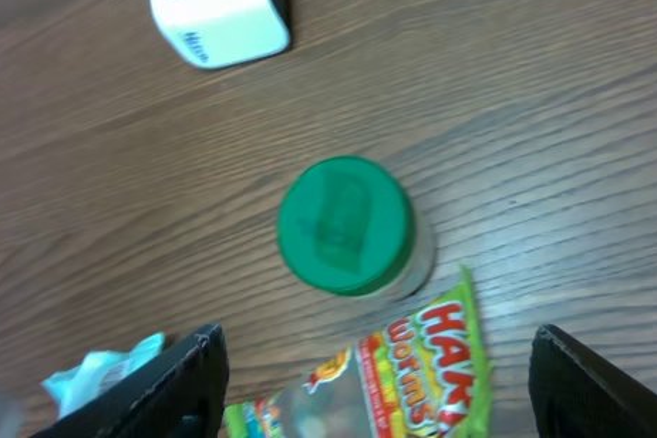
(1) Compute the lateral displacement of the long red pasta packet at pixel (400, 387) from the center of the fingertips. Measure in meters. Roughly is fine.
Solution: Right: 0.01 m.
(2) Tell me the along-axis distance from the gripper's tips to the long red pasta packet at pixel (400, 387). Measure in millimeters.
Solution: 85 mm.
